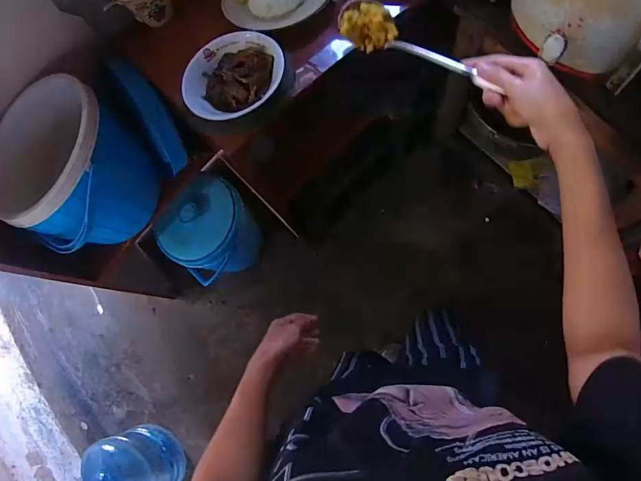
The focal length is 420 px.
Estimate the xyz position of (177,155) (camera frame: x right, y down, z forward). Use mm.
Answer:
(-303, -180, 845)

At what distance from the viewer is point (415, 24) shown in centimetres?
72.5

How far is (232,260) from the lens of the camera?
3.933ft

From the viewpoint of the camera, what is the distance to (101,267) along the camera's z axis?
972 millimetres

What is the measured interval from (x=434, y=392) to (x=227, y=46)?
1.890 feet

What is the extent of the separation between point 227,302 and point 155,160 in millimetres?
651

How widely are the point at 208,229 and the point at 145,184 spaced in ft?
0.779

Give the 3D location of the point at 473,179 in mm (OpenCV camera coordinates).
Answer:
(473, -196, 1245)

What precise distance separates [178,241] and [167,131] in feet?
1.298

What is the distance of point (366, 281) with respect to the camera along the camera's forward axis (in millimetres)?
1318

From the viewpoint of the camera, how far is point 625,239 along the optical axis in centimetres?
77.6

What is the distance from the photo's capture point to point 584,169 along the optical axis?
0.311 metres

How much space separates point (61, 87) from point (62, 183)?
20.8 cm

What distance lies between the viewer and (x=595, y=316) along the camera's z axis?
1.059 feet

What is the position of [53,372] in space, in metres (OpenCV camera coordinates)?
(-1.088, 0.506, 1.392)

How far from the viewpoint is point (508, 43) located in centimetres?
77.4

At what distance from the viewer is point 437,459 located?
0.801 feet
